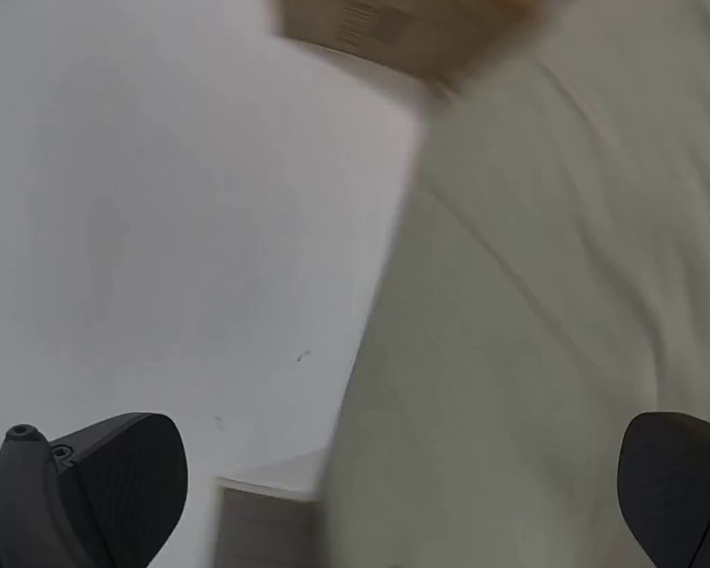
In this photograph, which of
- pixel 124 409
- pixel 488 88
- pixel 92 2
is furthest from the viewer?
pixel 124 409

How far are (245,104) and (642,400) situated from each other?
111.8 cm

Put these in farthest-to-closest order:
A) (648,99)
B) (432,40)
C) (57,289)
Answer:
(57,289) → (432,40) → (648,99)

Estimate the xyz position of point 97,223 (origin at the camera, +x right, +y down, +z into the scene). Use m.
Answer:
(-0.804, -0.159, 1.040)

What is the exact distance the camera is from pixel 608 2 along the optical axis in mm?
324

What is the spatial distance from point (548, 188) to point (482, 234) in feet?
0.568

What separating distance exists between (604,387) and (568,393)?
0.053 metres

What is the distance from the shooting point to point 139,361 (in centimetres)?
118.1

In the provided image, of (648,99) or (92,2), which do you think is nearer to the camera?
(648,99)

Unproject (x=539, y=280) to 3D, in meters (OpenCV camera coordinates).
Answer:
(0.235, 0.000, 0.459)

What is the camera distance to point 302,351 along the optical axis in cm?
124.1

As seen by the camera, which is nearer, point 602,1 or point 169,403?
point 602,1

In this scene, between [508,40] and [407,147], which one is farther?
[407,147]

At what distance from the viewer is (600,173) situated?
1.196 ft

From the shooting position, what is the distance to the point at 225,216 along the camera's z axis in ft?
3.590

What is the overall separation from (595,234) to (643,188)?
78 mm

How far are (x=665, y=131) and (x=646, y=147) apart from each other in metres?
0.028

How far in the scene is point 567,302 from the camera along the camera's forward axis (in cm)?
40.3

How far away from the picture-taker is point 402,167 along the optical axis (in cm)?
112.3

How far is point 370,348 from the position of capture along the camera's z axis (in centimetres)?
115.9

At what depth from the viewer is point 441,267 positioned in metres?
0.776

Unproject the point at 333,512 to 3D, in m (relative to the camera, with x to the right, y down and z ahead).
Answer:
(-0.089, 0.765, 1.177)

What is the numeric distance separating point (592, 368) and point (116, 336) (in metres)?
1.309
